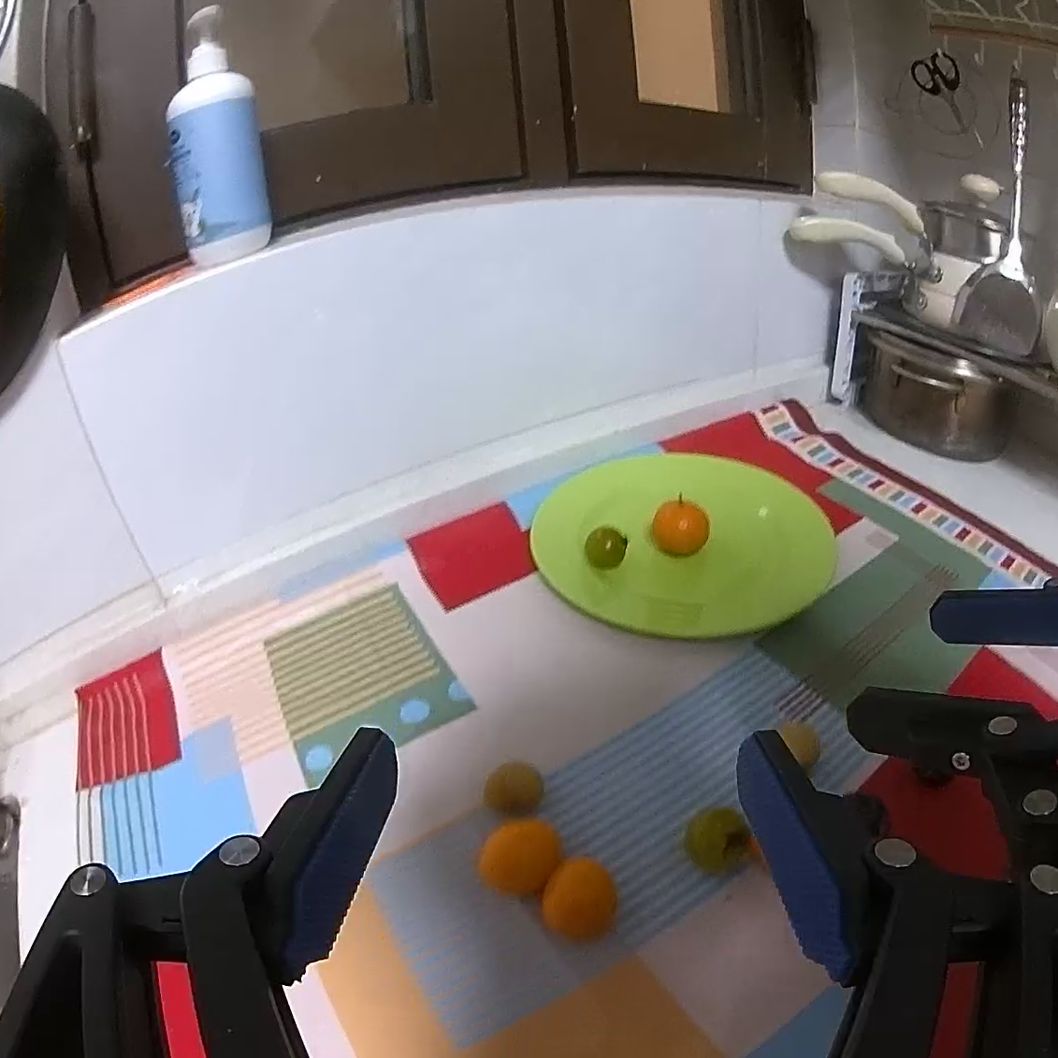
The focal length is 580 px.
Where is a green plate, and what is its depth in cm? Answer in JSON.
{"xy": [768, 558], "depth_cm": 38.3}
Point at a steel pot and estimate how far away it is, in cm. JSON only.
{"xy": [939, 402], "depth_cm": 47.4}
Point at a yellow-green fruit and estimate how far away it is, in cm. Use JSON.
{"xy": [514, 791], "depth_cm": 24.7}
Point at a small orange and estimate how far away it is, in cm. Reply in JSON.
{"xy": [581, 901], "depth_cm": 19.9}
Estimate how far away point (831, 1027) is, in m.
0.162
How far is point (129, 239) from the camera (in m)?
0.248
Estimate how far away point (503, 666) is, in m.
0.332
